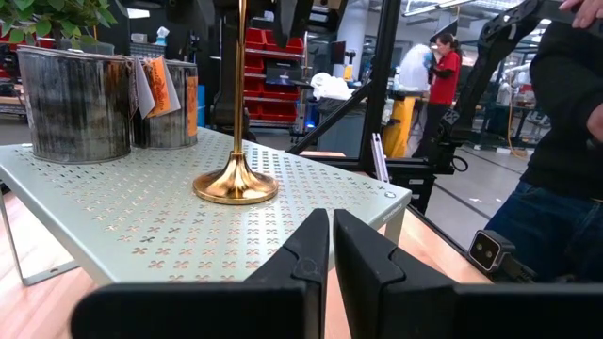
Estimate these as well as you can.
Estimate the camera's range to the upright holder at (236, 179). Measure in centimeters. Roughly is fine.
23cm.
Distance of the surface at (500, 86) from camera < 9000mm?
Yes.
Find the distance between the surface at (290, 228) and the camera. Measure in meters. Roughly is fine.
0.19m.
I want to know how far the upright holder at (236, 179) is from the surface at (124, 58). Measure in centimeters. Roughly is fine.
17cm.
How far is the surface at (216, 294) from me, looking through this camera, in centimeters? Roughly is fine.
4cm.
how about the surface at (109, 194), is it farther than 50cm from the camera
No.
